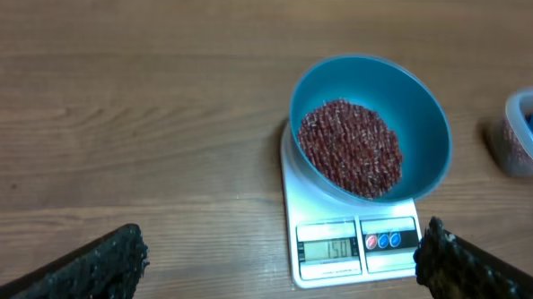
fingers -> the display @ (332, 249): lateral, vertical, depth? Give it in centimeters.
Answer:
4.7 cm to the right, 17.1 cm down, 15.6 cm forward
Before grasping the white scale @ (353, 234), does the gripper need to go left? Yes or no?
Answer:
No
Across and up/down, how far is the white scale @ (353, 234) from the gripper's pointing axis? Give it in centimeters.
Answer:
7.2 cm to the right, 16.3 cm down
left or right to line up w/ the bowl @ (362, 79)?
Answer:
Right
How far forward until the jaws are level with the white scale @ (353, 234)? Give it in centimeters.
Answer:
16.9 cm
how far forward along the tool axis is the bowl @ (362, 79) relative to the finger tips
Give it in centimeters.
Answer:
27.4 cm
